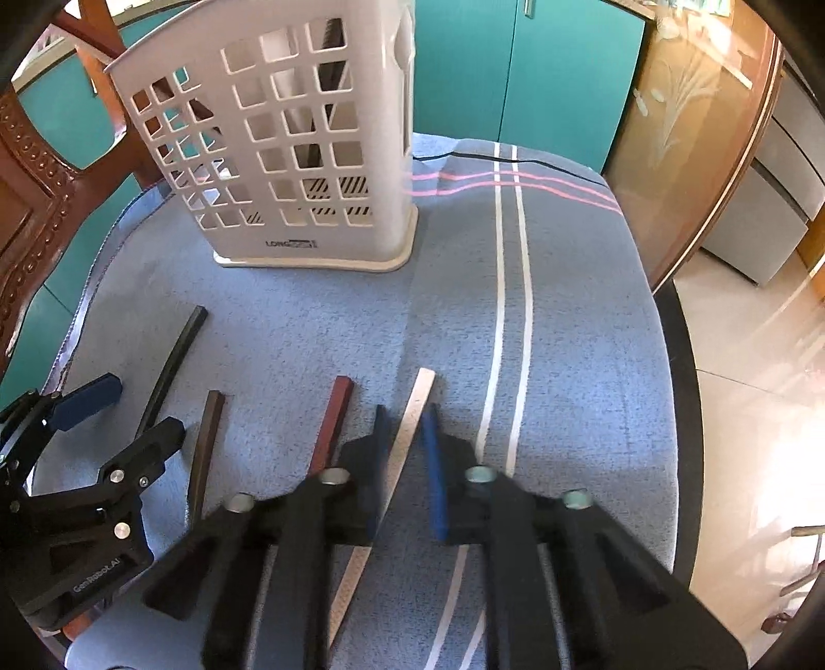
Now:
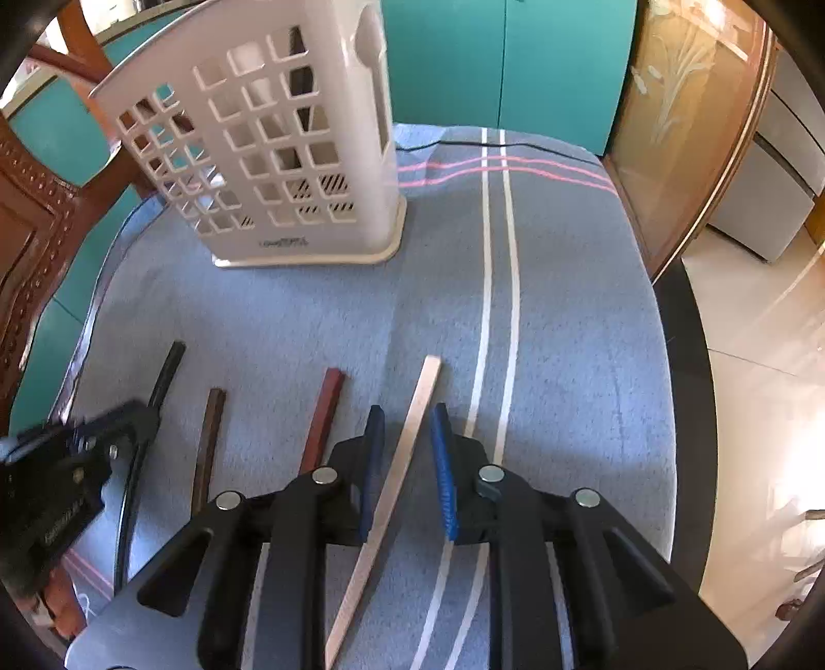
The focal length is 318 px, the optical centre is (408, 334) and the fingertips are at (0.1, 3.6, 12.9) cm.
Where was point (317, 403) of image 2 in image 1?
[325, 412]
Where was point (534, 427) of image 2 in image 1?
[545, 441]
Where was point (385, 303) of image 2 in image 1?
[397, 313]
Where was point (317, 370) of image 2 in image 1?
[325, 378]
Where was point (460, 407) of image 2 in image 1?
[472, 421]
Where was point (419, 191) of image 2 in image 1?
[431, 201]
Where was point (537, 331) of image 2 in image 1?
[548, 346]
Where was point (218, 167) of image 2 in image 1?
[230, 160]
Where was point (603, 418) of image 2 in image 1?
[611, 434]
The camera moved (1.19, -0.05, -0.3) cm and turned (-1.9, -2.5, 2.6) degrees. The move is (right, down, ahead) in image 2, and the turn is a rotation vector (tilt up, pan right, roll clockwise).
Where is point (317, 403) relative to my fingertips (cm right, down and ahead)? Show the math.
Match in image 1: (325, 412)
Lens distortion: small
Corrected for the turn = (325, 412) rotated by (1.9, 2.5, -2.6) degrees = (344, 403)
Disparity in x = 344 - 317 = 27 px
Pixels from centre = 344 - 408 = -64 px
Depth = (focal length * move right - pixels from centre * move ahead) / disparity = (318 * 1.19 - (-64) * (-0.3)) / 27 = (378.42 - 19.2) / 27 = 359.22 / 27 = 13.3 cm
Right of the camera ≈ -4.0 cm
Down from the camera ≈ 3.0 cm
Offset = (right, down, depth) - fingertips = (-4.0, 3.0, 13.3) - (0.1, 3.6, 12.9) = (-4.1, -0.6, 0.4) cm
Would closing now pinch that exact spot? maybe
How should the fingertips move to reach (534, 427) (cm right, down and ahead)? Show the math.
Match in image 1: (545, 441)
Lens distortion: too large to triangulate
Depth ≈ 11.9 cm
Right of the camera ≈ 5.2 cm
Down from the camera ≈ 3.8 cm
Offset = (right, down, depth) - fingertips = (5.2, 3.8, 11.9) - (0.1, 3.6, 12.9) = (5.1, 0.2, -1.0) cm
Would closing now pinch that exact spot? no
